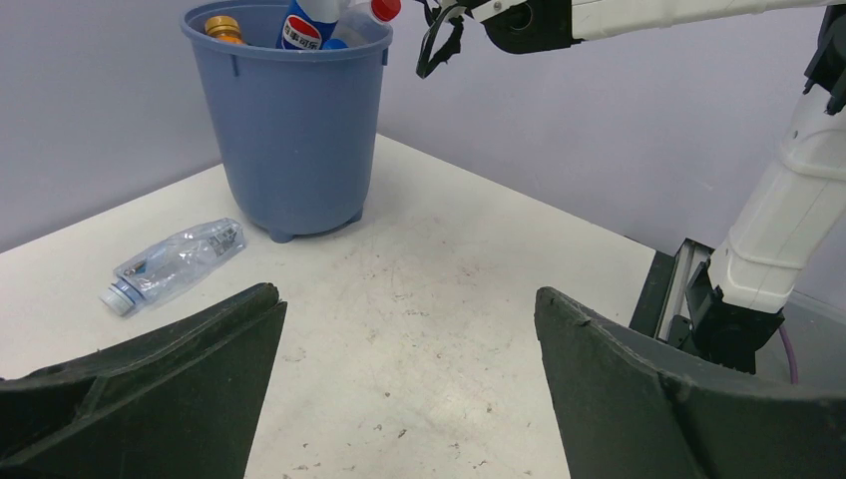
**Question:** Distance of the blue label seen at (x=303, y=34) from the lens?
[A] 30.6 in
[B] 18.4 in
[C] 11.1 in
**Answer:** [B] 18.4 in

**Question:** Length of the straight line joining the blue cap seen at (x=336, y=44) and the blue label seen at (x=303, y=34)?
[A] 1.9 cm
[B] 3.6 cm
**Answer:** [B] 3.6 cm

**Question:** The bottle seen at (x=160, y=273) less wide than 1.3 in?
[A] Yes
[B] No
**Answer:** [B] No

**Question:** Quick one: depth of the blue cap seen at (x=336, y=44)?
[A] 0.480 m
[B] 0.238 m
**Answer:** [A] 0.480 m

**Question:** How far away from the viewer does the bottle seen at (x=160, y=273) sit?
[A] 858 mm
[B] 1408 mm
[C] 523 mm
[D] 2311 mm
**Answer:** [C] 523 mm

